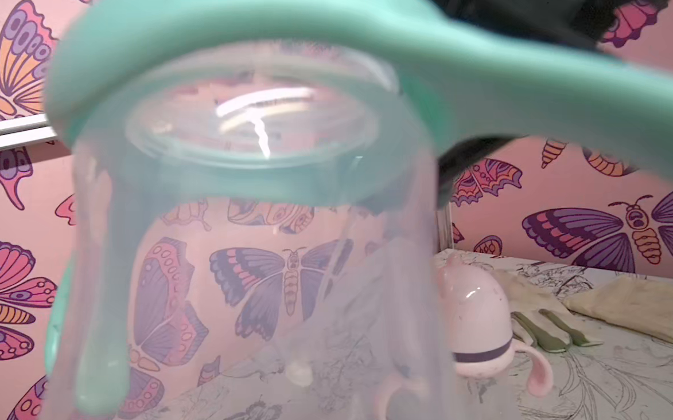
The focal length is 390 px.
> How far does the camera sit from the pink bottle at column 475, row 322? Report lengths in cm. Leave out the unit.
30.8
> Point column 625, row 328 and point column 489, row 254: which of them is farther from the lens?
point column 489, row 254
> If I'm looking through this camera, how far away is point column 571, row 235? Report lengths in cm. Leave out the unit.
79.8
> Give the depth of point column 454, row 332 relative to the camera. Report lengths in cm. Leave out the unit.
31.3
